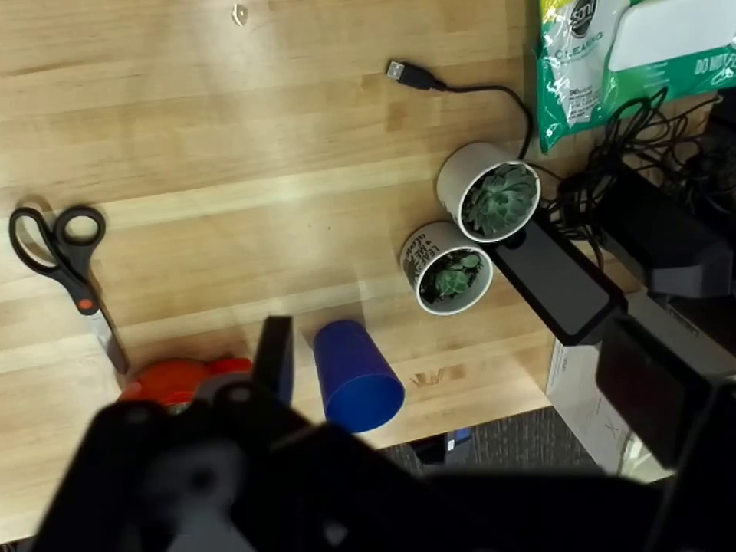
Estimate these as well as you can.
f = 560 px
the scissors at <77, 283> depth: 18.7 in
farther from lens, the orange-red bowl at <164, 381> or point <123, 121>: the orange-red bowl at <164, 381>
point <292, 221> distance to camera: 20.5 in
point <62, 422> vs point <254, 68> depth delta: 5.3 in
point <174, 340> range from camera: 21.8 in
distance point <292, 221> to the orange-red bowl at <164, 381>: 7.6 in
